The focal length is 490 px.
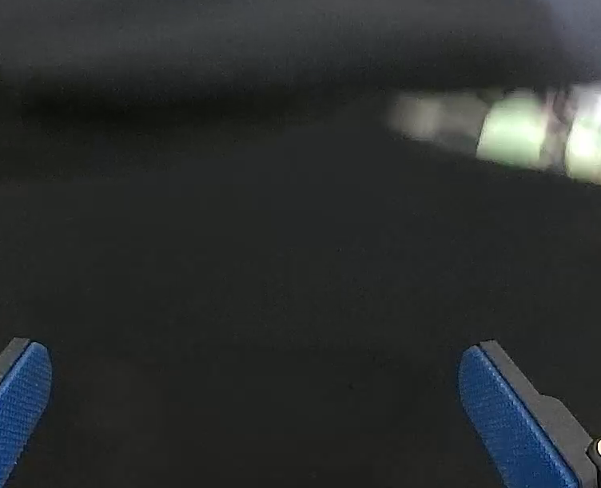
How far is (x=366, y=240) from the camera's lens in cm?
13.7

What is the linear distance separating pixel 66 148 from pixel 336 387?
112 mm

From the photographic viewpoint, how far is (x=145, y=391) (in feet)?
0.382

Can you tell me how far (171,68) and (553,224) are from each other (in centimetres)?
13.8

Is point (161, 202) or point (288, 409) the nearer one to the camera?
point (288, 409)

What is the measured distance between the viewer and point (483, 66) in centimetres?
17.9

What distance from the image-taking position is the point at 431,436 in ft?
0.379

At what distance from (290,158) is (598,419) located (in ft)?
0.401

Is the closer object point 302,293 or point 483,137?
point 302,293

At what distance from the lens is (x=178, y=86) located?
0.156 m

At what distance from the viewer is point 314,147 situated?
0.151 metres

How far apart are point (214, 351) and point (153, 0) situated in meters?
0.160

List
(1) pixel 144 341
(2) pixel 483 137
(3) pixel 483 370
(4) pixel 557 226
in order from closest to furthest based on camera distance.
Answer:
(3) pixel 483 370 → (1) pixel 144 341 → (4) pixel 557 226 → (2) pixel 483 137

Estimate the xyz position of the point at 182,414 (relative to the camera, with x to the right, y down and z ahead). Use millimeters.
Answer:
(-28, 43, 115)

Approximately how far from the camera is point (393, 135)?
154 millimetres

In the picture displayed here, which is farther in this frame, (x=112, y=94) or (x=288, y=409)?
(x=112, y=94)

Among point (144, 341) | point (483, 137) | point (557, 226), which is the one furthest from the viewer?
point (483, 137)

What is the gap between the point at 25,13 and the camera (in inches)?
7.53

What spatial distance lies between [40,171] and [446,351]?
0.134 metres

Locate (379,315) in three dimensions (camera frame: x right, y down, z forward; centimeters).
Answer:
(2.1, 1.9, 12.8)

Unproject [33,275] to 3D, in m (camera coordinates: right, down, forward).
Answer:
(-0.076, 0.010, 0.127)

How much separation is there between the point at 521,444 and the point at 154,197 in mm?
116

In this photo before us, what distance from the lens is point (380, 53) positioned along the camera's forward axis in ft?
0.568
